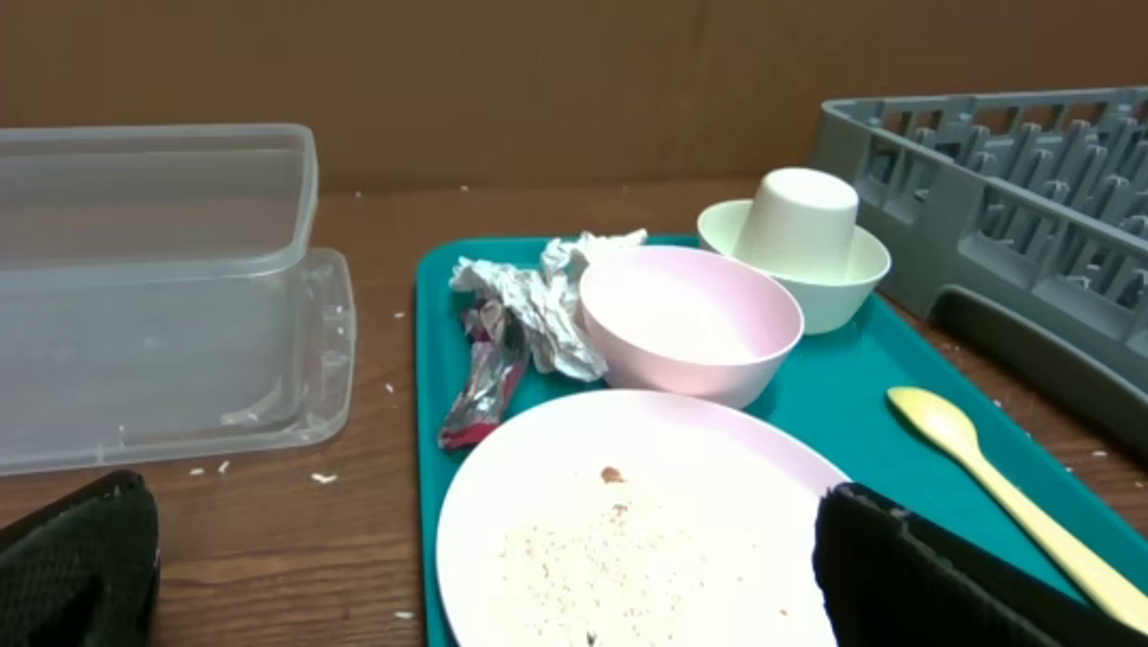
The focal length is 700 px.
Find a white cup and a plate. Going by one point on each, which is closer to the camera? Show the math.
White cup: at (801, 218), depth ~ 41.6 cm
Plate: at (630, 505), depth ~ 30.6 cm
Depths: 30.6 < 41.6
Closer to the camera: plate
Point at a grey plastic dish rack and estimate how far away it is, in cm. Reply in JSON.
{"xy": [1048, 212], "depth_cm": 38.7}
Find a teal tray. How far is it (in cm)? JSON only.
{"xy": [820, 402], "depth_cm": 38.3}
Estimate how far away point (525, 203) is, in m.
0.607
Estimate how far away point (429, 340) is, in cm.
41.3
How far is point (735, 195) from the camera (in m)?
0.647
